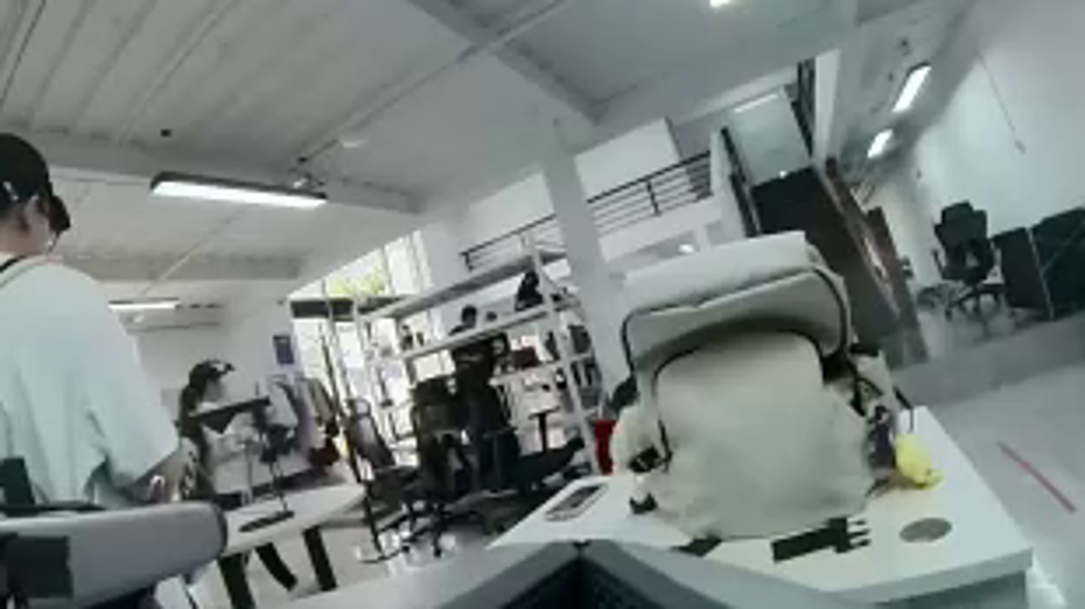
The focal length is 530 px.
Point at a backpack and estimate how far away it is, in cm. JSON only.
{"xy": [754, 421], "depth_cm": 64.0}
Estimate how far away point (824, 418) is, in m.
0.611
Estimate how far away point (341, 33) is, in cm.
232.3
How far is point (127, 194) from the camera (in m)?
2.797
